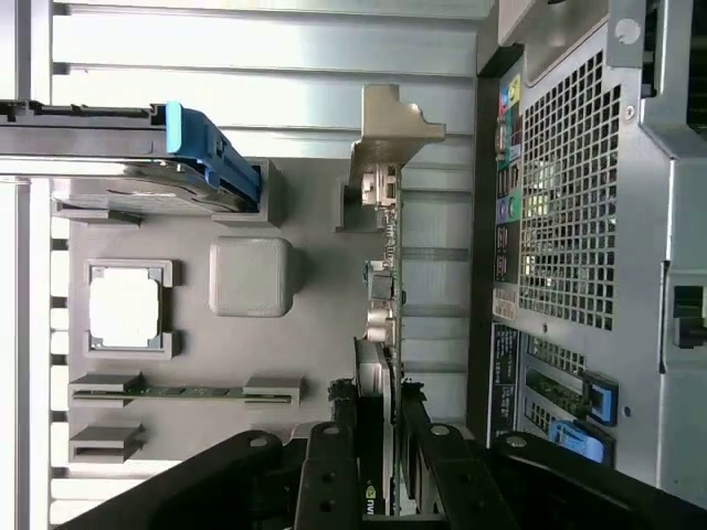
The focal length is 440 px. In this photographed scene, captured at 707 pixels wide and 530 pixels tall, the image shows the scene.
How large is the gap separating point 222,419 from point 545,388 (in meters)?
0.21

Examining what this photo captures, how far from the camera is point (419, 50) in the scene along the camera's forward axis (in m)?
0.30

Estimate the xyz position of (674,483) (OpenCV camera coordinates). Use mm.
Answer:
(102, 67, 136)

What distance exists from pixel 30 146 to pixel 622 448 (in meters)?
0.23

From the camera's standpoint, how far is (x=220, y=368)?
295 mm

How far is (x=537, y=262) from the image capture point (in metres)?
0.23

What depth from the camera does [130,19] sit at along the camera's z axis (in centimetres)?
29.5

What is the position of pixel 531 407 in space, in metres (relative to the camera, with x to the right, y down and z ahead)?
(0.111, 0.085, 0.267)

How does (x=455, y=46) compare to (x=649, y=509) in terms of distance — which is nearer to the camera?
(x=649, y=509)

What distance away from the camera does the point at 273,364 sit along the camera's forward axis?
29.6 cm

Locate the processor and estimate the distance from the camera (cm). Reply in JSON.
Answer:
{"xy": [124, 307], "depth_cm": 27.8}

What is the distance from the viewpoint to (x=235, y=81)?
0.972ft

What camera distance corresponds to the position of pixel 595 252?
173mm

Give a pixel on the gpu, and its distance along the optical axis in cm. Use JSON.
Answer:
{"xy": [381, 331], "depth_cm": 15.5}

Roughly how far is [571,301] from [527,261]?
0.165 ft

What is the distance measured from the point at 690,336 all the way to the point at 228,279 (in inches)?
6.00

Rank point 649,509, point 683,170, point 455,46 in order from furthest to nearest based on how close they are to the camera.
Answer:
point 455,46 > point 683,170 > point 649,509

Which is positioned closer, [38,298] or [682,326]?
[682,326]

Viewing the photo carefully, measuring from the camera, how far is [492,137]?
28.2cm
